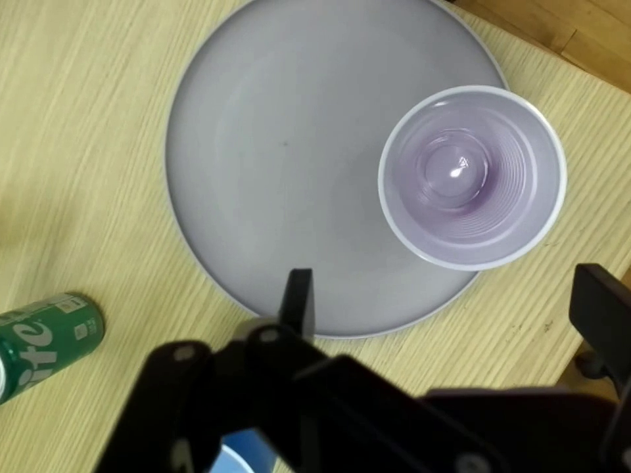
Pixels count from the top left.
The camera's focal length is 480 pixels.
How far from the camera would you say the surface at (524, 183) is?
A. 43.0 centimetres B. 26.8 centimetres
B

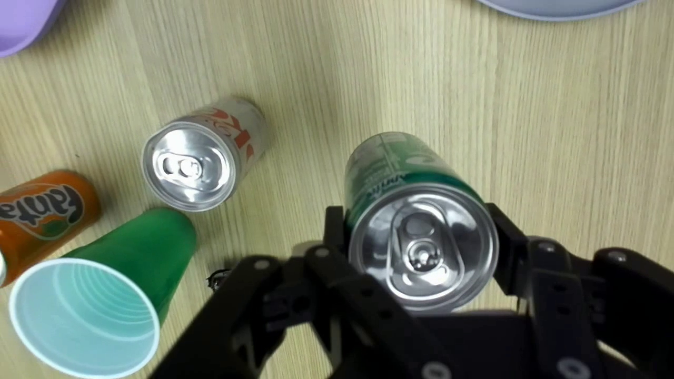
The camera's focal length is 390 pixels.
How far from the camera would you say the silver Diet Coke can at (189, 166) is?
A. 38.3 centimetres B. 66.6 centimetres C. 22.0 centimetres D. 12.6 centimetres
C

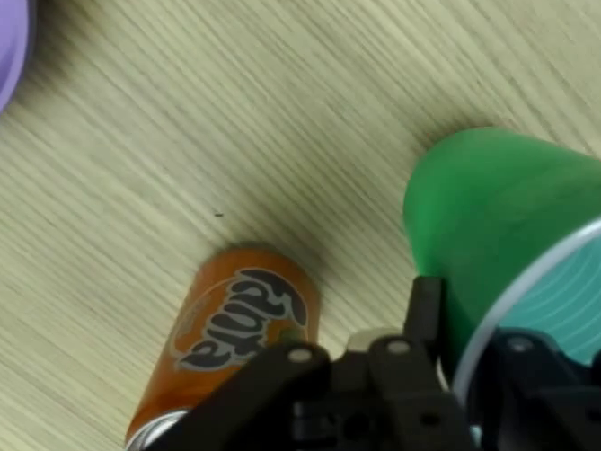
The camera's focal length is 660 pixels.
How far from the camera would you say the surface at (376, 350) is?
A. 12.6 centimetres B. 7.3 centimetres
A

